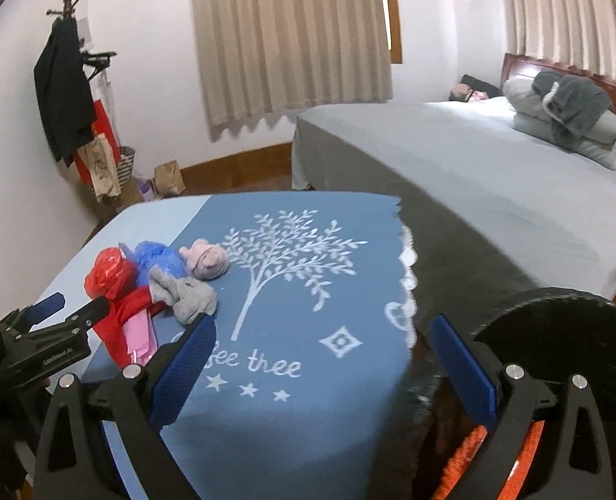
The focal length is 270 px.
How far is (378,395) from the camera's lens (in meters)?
0.17

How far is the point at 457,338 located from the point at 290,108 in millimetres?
2165

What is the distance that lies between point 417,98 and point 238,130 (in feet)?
5.66

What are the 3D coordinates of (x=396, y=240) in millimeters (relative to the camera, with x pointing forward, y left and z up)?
(322, -109, 12)

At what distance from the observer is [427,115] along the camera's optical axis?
46.58 inches

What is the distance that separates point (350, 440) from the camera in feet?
0.48

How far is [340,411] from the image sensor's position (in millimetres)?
166

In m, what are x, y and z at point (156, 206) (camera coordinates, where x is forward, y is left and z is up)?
(0.501, 0.323, 0.090)

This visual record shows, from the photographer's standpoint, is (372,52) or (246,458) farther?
(372,52)

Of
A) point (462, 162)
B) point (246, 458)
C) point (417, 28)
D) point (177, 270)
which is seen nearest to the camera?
point (246, 458)

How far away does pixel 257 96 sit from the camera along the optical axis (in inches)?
70.20

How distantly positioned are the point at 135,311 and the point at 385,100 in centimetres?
239.4

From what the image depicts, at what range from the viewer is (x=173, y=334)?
239mm

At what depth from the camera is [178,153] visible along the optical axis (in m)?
1.91

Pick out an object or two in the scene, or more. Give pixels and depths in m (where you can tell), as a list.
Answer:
- grey bed (498,175): 0.536 m
- black round bin (586,341)
- coat rack (68,4)
- orange liner (460,462)

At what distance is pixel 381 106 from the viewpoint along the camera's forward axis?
4.561 feet

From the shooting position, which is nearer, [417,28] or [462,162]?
[462,162]

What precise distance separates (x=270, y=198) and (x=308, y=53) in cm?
187.8
